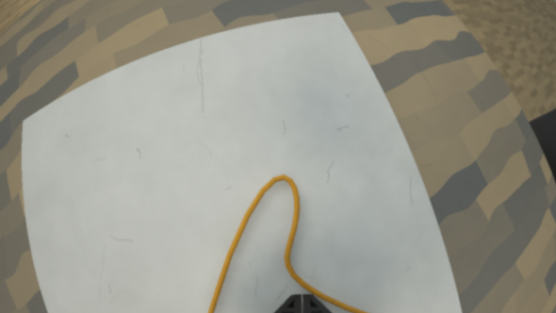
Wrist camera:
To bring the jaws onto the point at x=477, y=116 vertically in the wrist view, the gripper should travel 4.2 in up.
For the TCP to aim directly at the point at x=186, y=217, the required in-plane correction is 2.4 in left and 1.6 in up.
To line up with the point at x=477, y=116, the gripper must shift right.
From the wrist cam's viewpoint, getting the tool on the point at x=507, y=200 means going up.
